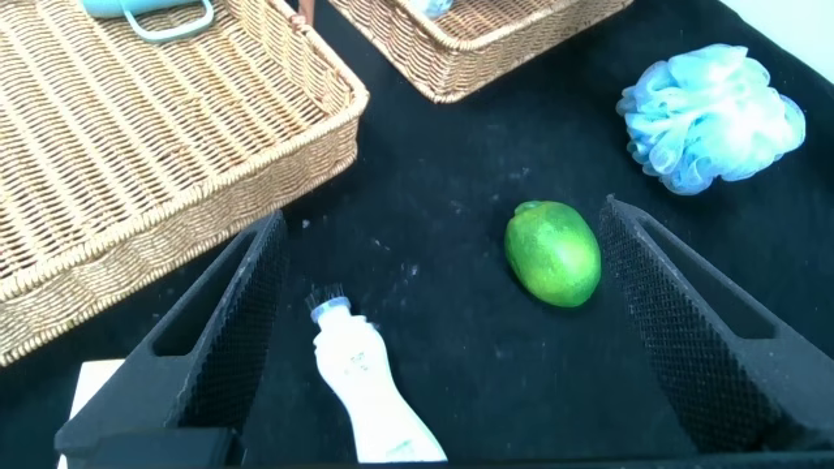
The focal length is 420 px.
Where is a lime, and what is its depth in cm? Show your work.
Location: (551, 246)
Edge pixels: (552, 202), (552, 304)
Size in pixels = 304 − 202 = 102 px
Real size ≈ 7.4 cm
Depth = focal length × real size ÷ size in pixels = 420 × 7.4 ÷ 102 = 30.5 cm
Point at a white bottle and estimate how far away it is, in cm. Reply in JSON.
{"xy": [392, 435], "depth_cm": 23.4}
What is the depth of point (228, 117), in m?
0.346
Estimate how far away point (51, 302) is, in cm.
23.0
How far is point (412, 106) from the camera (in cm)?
40.0
